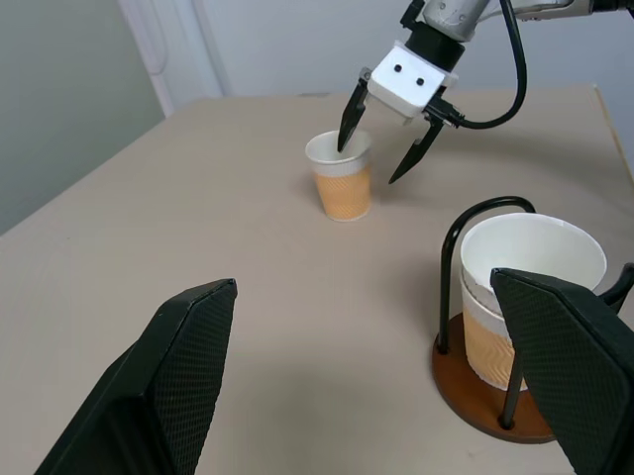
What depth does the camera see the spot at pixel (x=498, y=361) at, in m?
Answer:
Roughly 0.241 m
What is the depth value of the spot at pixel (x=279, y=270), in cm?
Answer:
Roughly 39.3 cm
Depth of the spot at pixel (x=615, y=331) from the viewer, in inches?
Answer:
Roughly 2.6 in
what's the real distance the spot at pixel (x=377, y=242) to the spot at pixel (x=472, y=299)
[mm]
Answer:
Roughly 180 mm
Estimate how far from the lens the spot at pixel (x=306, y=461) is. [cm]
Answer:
Roughly 24.8 cm
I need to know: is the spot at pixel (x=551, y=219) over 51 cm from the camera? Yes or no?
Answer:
No
